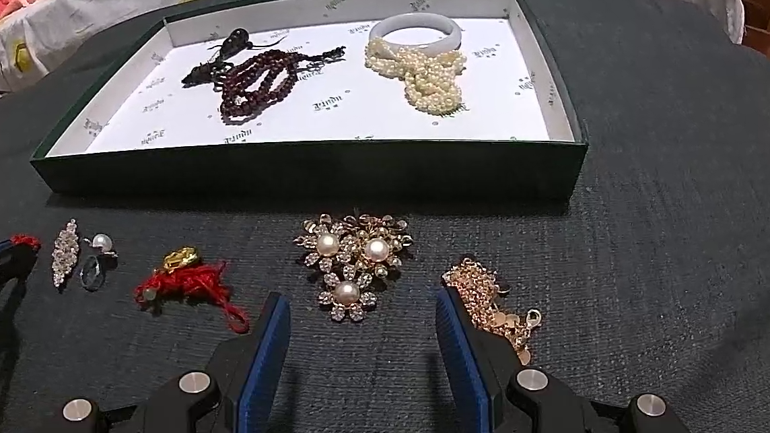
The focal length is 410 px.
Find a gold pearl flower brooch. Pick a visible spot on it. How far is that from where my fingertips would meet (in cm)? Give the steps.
Where the fingertips would meet: pixel (366, 314), depth: about 12.9 cm
Gold pearl flower brooch: pixel (356, 252), depth: about 15.9 cm
Forward = object depth - fingertip depth = 15.9 - 12.9 = 3.0 cm
Right of the fingertips: about -0.4 cm
Down from the fingertips: about -1.7 cm
Straight-line distance = sqrt(forward^2 + right^2 + down^2) = sqrt(3.0^2 + (-0.4)^2 + (-1.7)^2) = 3.5 cm
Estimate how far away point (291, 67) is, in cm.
27.8
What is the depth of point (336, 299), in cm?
15.4
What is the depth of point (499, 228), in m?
0.171
